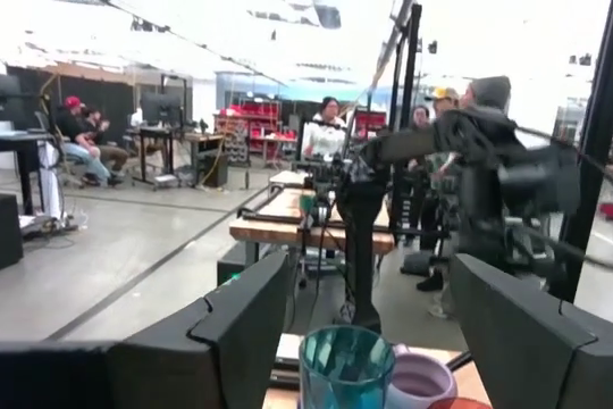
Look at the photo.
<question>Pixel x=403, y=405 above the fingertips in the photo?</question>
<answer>No.</answer>
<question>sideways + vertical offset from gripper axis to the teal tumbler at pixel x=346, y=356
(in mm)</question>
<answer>Shift 7 mm to the left and 222 mm down.</answer>
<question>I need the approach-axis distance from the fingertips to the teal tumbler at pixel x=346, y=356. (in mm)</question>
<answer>211 mm.</answer>
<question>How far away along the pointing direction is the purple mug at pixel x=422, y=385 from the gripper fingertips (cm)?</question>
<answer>Around 22.2 cm to go.</answer>
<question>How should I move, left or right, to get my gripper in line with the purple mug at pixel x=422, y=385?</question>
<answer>It's right for the purple mug at pixel x=422, y=385.</answer>
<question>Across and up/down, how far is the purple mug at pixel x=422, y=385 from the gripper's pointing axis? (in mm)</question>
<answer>The alignment correction needed for the purple mug at pixel x=422, y=385 in the end effector's frame is 79 mm to the right and 273 mm down.</answer>
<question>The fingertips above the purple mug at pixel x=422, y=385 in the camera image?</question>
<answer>Yes.</answer>
